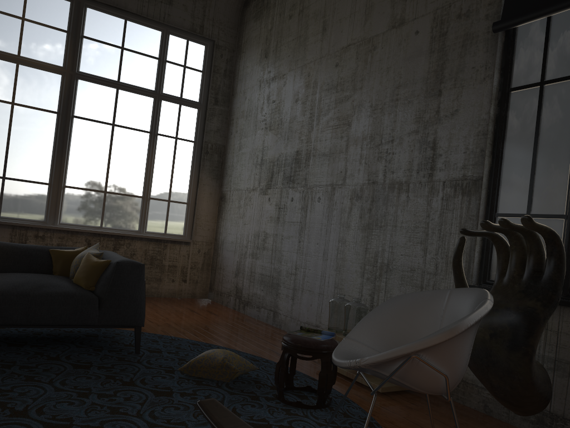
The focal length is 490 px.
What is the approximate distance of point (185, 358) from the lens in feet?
14.7

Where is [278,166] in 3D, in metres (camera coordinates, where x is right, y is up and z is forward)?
(-0.09, 0.88, 6.90)

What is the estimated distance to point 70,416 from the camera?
2.91m

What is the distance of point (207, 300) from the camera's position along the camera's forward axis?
823 centimetres

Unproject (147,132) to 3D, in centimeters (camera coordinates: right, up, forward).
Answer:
(-218, 155, 783)

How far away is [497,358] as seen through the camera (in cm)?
313

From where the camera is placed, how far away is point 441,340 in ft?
7.15

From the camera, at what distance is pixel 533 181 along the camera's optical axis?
3.82 metres

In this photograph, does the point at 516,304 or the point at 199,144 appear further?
the point at 199,144

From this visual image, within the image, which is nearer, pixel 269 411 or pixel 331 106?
pixel 269 411

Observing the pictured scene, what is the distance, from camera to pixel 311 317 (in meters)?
5.88

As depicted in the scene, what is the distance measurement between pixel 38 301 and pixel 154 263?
3923 millimetres

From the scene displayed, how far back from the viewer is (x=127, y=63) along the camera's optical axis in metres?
7.62

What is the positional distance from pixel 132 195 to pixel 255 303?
2.63m

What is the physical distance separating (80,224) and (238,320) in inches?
111

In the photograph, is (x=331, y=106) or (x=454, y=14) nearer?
(x=454, y=14)

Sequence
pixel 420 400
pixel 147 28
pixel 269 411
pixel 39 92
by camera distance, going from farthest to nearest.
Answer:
1. pixel 147 28
2. pixel 39 92
3. pixel 420 400
4. pixel 269 411

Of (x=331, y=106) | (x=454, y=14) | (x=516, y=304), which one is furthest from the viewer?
(x=331, y=106)

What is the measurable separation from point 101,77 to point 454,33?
5233 millimetres

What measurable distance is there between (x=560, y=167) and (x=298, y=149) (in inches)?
136

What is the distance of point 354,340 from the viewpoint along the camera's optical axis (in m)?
2.90

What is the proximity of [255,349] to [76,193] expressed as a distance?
3.96m

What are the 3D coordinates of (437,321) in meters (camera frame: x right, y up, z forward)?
(0.90, -0.54, 2.90)
